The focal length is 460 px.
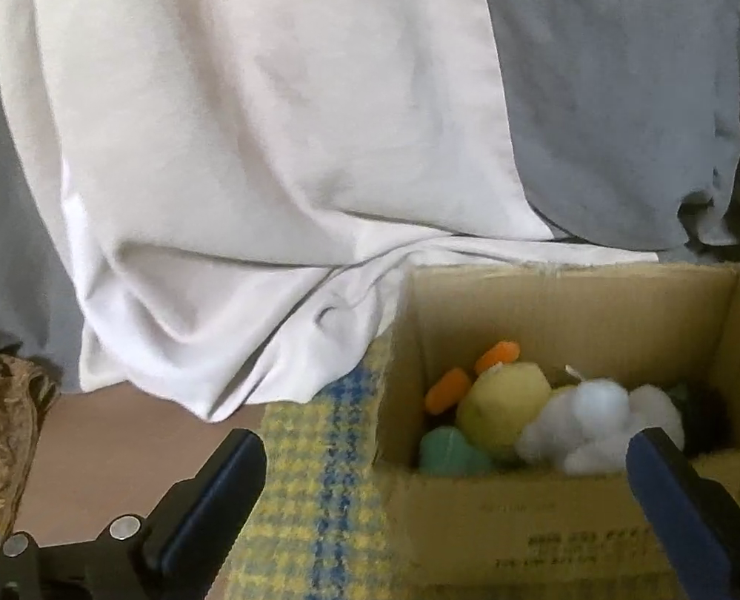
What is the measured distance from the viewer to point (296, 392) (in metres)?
0.41

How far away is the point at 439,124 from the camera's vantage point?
0.35 meters

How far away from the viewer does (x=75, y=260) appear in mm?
313

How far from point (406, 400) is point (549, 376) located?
12.4cm

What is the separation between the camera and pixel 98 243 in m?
0.30

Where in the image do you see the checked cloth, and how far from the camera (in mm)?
(304,550), 293 mm

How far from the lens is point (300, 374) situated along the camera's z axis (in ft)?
1.35

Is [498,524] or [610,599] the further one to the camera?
[610,599]

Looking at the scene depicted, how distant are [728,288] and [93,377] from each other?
0.63m

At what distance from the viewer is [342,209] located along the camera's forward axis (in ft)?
1.38

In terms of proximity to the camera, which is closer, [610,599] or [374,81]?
[610,599]

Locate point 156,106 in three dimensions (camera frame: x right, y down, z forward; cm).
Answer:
(-14.5, -12.5, 25.9)

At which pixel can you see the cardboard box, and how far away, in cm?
[607, 513], 16.0 cm

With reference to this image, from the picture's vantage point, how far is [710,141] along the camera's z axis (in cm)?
29.2

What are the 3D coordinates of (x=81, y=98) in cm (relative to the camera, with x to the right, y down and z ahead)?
(-19.8, -13.1, 23.7)

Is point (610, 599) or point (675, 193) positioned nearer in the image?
point (610, 599)

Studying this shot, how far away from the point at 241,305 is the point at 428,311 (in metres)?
0.19

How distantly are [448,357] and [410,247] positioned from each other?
170mm

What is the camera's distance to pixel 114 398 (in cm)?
47.0
